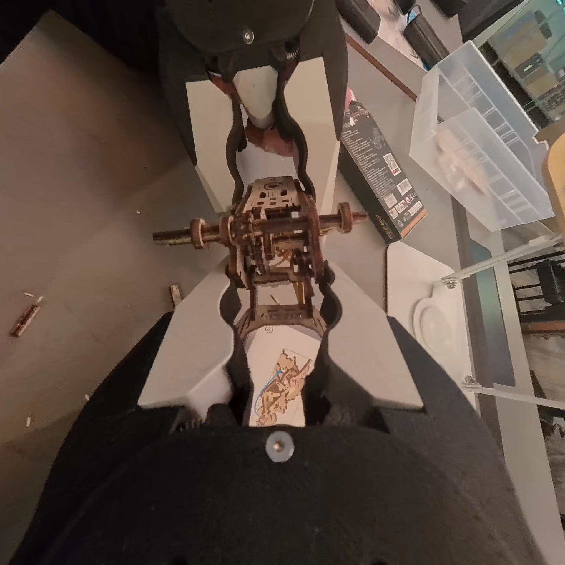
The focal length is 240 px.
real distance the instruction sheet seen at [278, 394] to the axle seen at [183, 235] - 0.146 m
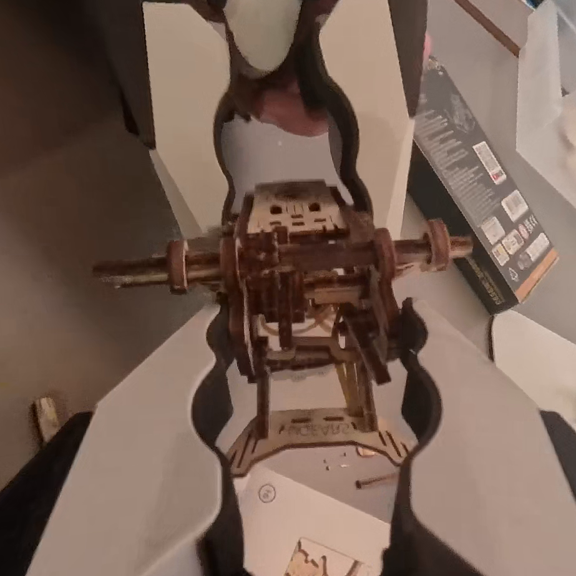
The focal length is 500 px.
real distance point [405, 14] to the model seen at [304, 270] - 0.099 m
